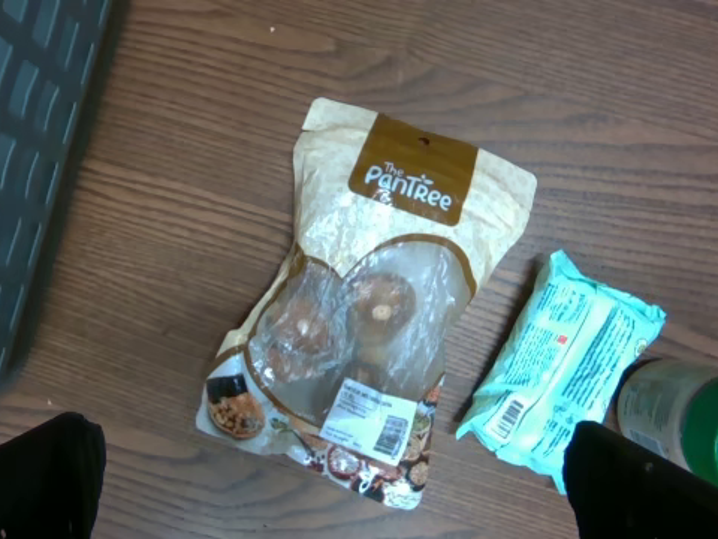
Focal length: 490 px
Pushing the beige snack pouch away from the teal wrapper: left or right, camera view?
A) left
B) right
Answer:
A)
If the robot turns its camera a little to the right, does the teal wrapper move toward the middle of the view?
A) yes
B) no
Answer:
A)
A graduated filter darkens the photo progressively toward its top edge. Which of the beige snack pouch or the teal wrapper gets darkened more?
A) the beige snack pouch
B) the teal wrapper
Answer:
A)
